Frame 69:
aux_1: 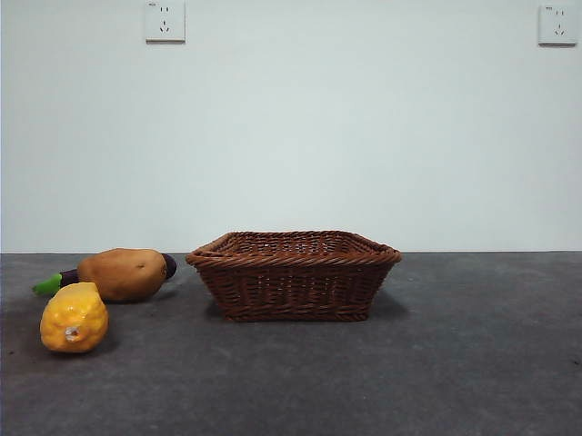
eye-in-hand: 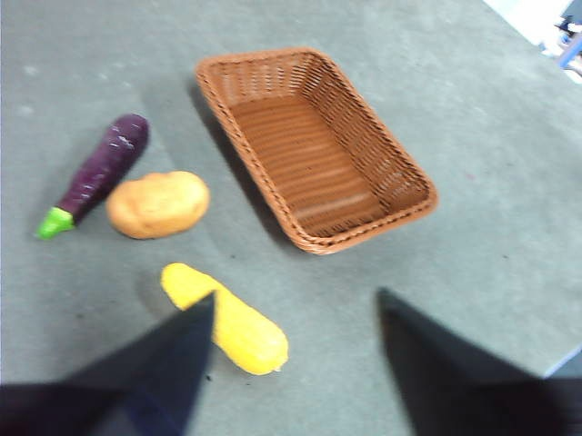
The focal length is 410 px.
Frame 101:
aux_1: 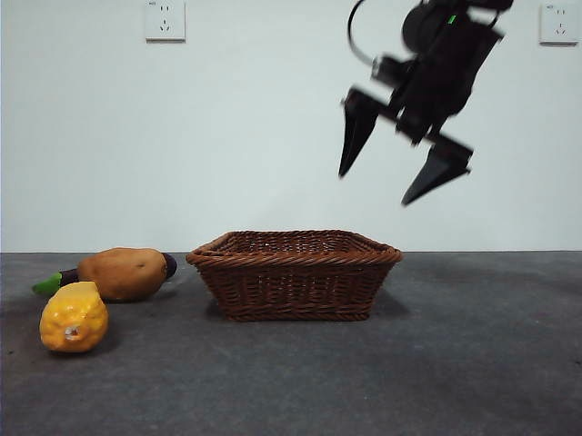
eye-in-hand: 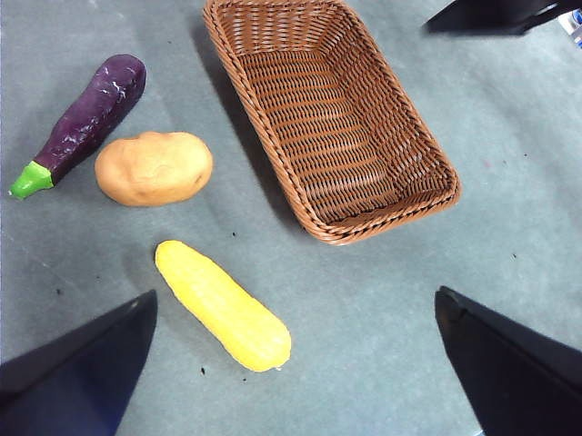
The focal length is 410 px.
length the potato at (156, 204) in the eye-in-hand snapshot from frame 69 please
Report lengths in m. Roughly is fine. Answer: 0.10 metres
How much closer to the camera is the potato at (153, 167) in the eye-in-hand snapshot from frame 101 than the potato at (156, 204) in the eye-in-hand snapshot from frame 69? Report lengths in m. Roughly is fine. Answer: 0.05 metres
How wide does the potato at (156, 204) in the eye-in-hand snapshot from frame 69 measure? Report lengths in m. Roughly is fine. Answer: 0.06 metres
